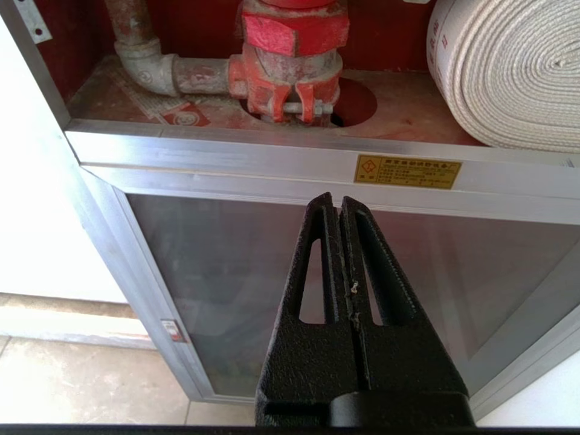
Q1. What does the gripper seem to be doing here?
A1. Reaching toward a fire hose cabinet

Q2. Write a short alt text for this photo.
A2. A black gripper points toward a fire hose cabinet with a metal frame, red pipe fittings and a rolled white hose.

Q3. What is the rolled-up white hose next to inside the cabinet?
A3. The red pipe fitting

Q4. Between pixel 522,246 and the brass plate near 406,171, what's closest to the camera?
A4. brass plate near 406,171

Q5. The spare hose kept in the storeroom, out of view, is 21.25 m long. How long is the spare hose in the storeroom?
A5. The spare hose in the storeroom is 21.25 m long.

